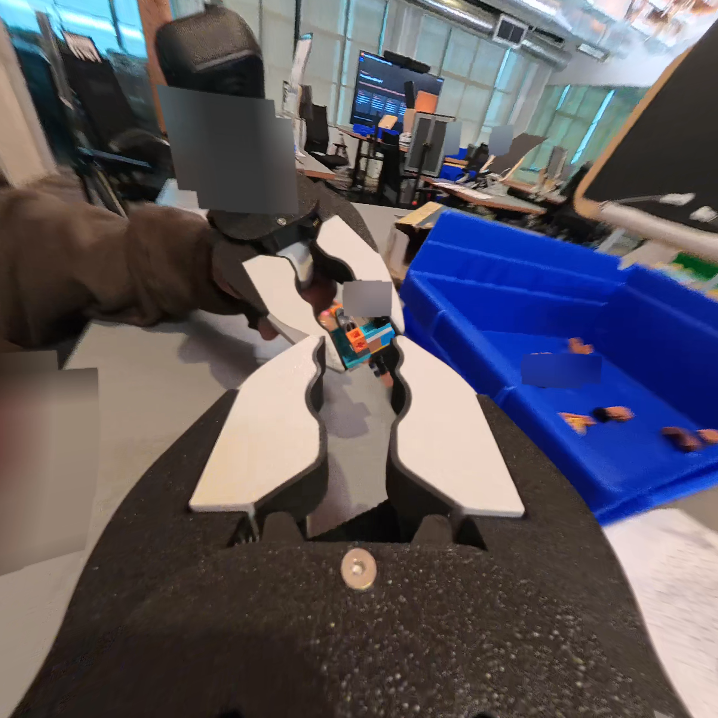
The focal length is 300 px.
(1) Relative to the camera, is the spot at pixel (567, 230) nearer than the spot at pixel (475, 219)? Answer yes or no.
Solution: No
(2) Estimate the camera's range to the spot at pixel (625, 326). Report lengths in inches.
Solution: 13.8 inches
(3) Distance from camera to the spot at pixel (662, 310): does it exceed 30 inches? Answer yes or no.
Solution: No
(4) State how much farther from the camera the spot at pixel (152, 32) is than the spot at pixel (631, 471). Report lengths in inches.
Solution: 71.4 inches
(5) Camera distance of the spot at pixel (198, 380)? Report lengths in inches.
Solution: 10.1 inches
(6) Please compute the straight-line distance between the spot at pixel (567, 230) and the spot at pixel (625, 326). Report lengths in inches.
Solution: 162.1 inches
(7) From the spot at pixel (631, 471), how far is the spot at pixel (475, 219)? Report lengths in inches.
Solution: 8.7 inches
